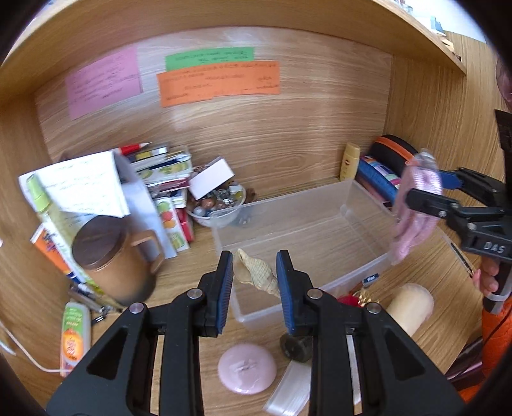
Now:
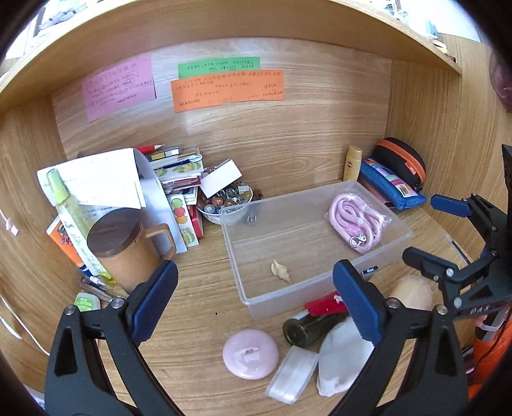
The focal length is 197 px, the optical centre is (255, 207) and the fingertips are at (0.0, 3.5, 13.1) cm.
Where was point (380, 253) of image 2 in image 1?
[381, 259]
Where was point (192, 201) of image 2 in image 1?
[180, 204]
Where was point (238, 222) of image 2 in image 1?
[230, 225]
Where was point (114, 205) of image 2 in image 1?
[97, 212]
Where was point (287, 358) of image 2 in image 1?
[287, 373]
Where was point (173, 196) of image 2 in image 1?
[160, 200]
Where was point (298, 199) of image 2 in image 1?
[293, 200]
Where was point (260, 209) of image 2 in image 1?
[254, 211]
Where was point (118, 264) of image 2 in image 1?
[104, 275]
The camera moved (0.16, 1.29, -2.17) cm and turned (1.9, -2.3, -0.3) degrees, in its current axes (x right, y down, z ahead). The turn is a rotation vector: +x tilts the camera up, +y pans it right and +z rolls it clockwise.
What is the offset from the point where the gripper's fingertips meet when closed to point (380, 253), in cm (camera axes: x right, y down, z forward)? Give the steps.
Match in image 1: (381, 259)
Lens distortion: too large to triangulate
Depth by eye ≈ 22.3 cm
Right of the camera ≈ 16.9 cm
Down from the camera ≈ 6.3 cm
Offset = (right, down, depth) − fingertips = (16.9, 6.3, 22.3) − (0.0, 3.5, 13.1) = (16.9, 2.8, 9.2) cm
Would closing now pinch that exact spot? no
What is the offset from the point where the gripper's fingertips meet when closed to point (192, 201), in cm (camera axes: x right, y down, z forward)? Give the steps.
Match in image 1: (180, 204)
Lens distortion: small
With the camera's turn undone = (180, 204) rotated by (-1.9, 2.3, 0.3) degrees = (189, 210)
Parallax in y = 210 − 201 = 9 px, too small to triangulate
Depth by eye ≈ 29.4 cm
Right of the camera ≈ -9.8 cm
Down from the camera ≈ -0.9 cm
Offset = (right, down, depth) − fingertips = (-9.8, -0.9, 29.4) − (0.0, 3.5, 13.1) = (-9.8, -4.4, 16.3) cm
Would closing now pinch that exact spot? no
